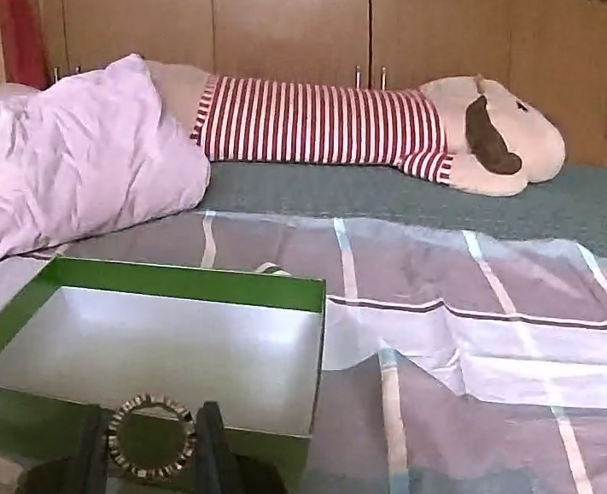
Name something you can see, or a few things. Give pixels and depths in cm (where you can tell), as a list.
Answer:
- green box (154, 329): 50.2 cm
- beaded bracelet (152, 436)

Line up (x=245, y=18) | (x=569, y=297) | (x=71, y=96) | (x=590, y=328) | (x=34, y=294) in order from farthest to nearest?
(x=245, y=18), (x=71, y=96), (x=569, y=297), (x=590, y=328), (x=34, y=294)

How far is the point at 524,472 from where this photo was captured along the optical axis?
1.151 ft

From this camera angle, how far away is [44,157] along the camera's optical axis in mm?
652

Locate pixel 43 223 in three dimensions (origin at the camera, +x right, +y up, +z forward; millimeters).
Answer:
(-334, 34, 624)

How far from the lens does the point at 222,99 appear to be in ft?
3.446

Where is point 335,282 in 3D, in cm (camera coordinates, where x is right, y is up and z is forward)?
(3.8, -4.2, 63.2)

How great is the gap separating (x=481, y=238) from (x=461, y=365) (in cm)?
29.9

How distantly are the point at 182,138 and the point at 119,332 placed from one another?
0.391m

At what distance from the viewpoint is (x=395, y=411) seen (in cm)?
40.7

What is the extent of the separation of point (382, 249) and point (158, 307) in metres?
0.337

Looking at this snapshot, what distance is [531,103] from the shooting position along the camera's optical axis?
1285 millimetres

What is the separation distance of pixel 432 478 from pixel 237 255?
40.2cm

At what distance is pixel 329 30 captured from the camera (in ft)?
3.953

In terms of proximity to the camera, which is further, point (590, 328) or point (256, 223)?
point (256, 223)

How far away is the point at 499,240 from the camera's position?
739 mm

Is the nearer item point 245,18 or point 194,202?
point 194,202

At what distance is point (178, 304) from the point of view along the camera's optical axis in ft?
1.635
